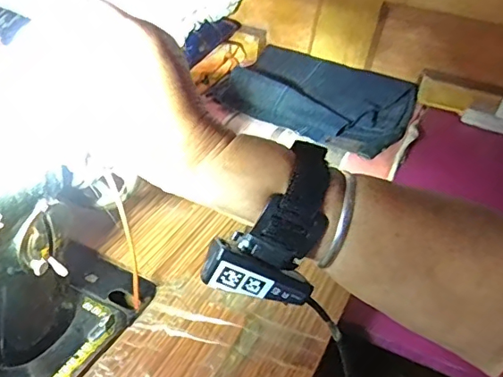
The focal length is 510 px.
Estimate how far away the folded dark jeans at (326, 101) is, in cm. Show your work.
Edge pixels: (220, 80), (406, 131)
Physical span ≈ 36.2 cm
Span in the image = √((406 − 220)² + (131 − 80)²) = 193 px
Depth = focal length × physical span / span in the image = 510 × 36.2 / 193 = 95.7 cm
